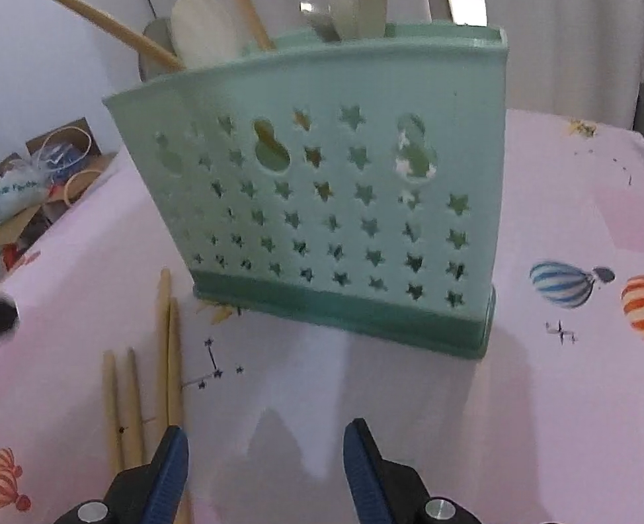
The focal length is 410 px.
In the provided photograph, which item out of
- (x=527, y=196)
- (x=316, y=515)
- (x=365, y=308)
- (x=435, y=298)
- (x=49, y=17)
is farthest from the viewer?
(x=49, y=17)

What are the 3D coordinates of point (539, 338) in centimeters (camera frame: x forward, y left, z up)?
(18.8, -11.4, -3.4)

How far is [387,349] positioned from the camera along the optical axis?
200 millimetres

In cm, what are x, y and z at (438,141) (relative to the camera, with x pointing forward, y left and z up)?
(13.1, -4.0, 4.1)

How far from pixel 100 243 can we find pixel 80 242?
3.7 cm

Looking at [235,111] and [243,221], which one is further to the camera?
[243,221]

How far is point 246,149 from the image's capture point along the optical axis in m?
0.165

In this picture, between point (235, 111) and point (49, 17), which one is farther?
point (49, 17)

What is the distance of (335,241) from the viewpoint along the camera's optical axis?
18.1 centimetres

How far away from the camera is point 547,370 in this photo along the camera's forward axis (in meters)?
0.172

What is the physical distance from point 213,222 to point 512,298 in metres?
0.168

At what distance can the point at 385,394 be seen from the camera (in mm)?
179

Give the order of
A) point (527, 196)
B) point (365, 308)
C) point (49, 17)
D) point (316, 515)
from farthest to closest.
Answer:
point (49, 17)
point (527, 196)
point (365, 308)
point (316, 515)

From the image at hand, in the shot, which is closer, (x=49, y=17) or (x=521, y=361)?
(x=521, y=361)

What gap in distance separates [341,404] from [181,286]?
148 mm

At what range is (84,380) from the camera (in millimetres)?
214

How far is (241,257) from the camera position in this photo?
216 millimetres

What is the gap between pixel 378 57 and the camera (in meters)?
0.118

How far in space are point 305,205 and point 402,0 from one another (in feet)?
3.130

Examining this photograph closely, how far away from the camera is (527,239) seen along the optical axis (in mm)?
249

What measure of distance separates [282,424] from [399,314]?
0.248ft

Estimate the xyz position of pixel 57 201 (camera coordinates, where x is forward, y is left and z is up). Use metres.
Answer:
(0.930, 0.699, 0.194)

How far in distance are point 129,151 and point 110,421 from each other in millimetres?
147
